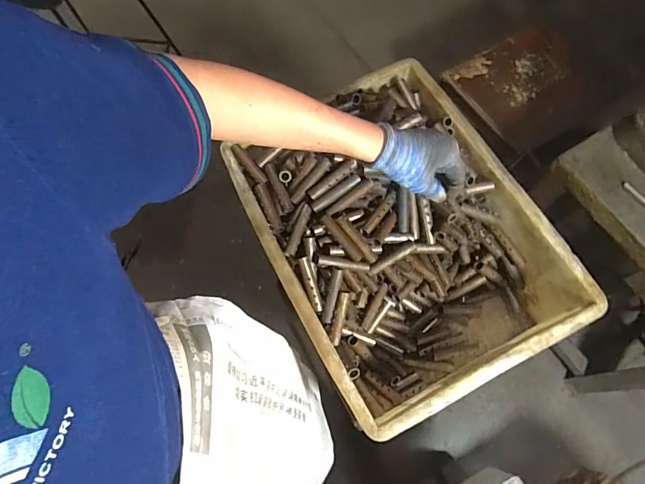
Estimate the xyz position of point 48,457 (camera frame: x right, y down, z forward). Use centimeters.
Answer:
(-11.3, 8.9, 17.1)

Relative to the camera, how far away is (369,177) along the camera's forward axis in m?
0.578

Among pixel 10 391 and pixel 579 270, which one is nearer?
pixel 10 391

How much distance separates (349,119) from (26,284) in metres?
0.323

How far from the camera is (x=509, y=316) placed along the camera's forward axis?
67.2 centimetres

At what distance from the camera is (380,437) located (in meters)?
0.467

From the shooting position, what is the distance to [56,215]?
0.562ft

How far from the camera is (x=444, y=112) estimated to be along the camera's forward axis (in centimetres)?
64.0

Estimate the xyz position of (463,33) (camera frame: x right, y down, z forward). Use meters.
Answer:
(0.669, -0.991, 1.973)

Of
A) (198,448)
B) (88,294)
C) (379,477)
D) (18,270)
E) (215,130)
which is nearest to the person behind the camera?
(18,270)

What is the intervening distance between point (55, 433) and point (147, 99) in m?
0.181

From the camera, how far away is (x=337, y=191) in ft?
1.879

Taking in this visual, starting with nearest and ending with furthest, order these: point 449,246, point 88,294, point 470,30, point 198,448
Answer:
point 88,294 → point 198,448 → point 449,246 → point 470,30

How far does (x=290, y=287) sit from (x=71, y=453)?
0.360 meters

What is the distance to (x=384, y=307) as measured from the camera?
60.5 centimetres

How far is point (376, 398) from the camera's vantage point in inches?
23.34

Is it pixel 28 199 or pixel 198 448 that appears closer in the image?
pixel 28 199

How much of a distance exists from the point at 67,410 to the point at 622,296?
157.8cm

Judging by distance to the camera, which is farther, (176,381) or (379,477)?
(379,477)

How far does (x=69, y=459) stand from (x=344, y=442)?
46.71 inches

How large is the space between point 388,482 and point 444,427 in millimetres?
222

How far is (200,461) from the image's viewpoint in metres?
0.296

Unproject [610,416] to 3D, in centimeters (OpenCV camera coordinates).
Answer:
(83.1, 50.4, 119.9)
